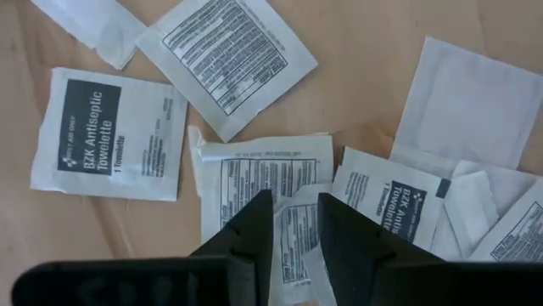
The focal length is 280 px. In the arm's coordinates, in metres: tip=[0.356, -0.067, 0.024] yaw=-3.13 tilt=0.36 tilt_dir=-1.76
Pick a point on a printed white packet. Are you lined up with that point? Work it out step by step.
Printed white packet: pixel (280, 164)
Going straight down, the gripper lands at: (294, 198)
Gap right in the image ≈ -0.006 m
Gap up in the image ≈ 0.015 m
Image right, in the arm's axes = (cos(yaw), sin(yaw)) = (cos(-3.13), sin(-3.13)) = (-1.000, -0.012)
Image up, in the arm's axes = (-sin(yaw), cos(yaw)) = (0.012, -1.000)
Move = gap right × image right + gap up × image up = -0.006 × (-1.000, -0.012) + 0.015 × (0.012, -1.000) = (0.006, -0.015) m
Goal = tip + move = (0.356, -0.067) + (0.006, -0.015) = (0.362, -0.082) m
Distance to move = √(0.006² + (-0.015)²) = 0.016 m
Lined up (within 0.02 m)? 0.016 < 0.02, so yes
